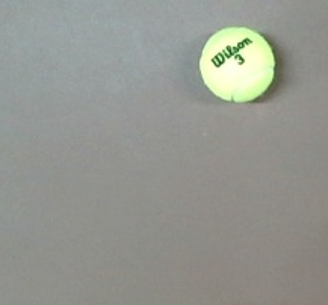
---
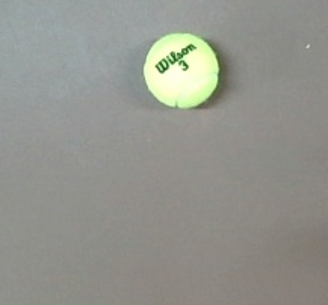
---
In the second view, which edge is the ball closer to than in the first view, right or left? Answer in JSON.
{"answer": "left"}
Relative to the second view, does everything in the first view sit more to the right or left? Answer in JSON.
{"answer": "right"}
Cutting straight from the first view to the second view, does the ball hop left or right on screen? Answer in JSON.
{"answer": "left"}
